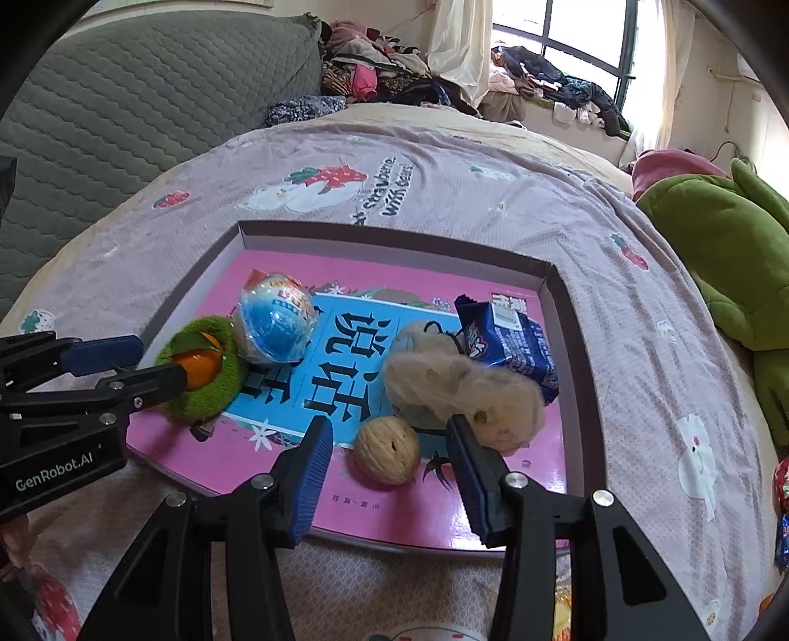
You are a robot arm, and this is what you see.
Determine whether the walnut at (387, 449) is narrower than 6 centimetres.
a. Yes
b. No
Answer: a
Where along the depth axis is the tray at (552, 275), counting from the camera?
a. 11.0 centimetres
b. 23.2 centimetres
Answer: b
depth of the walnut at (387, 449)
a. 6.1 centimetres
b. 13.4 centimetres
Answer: b
